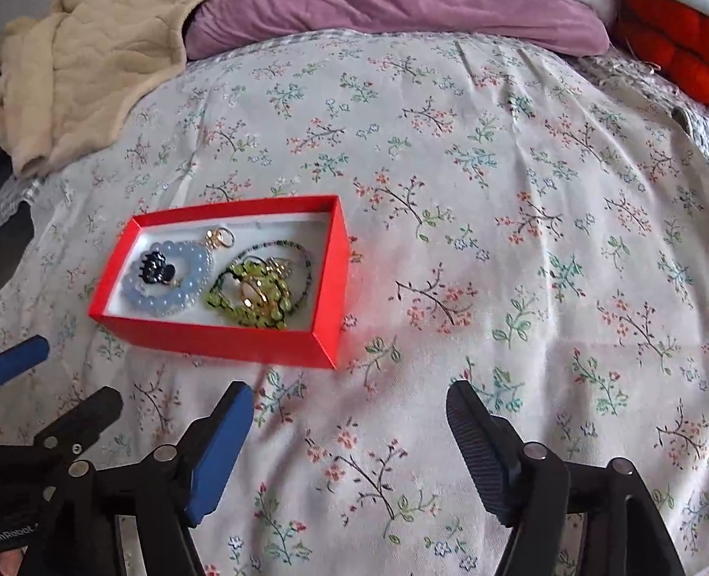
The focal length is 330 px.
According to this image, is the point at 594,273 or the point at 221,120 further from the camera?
the point at 221,120

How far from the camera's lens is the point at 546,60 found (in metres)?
0.304

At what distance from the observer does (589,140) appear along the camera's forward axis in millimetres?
245

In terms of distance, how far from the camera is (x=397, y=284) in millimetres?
218

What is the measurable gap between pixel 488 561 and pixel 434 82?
0.412 m

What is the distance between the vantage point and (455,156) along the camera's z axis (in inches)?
10.44

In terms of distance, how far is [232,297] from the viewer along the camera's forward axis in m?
0.191

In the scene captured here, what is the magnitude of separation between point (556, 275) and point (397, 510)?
0.604 feet

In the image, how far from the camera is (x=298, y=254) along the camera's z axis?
0.660 ft

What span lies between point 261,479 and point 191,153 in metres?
0.357

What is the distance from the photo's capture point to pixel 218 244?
0.218 m

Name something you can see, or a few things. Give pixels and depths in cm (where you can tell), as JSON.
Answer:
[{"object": "red box", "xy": [213, 339], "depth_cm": 17.5}, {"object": "gold ring", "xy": [220, 238]}, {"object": "green bead bracelet", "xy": [251, 304]}, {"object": "pale blue bead bracelet", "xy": [175, 301]}, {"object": "beige quilted blanket", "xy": [95, 48]}, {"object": "black hair clip", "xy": [155, 266], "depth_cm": 20.1}]

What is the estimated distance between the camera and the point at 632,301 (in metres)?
0.177

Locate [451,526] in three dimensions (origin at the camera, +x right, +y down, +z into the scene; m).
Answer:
(0.053, 0.128, 0.137)

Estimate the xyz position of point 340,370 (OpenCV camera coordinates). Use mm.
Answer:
(-9, 50, 195)

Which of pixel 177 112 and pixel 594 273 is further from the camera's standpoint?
pixel 177 112

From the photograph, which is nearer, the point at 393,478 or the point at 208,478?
the point at 208,478

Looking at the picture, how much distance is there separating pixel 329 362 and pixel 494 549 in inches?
5.82
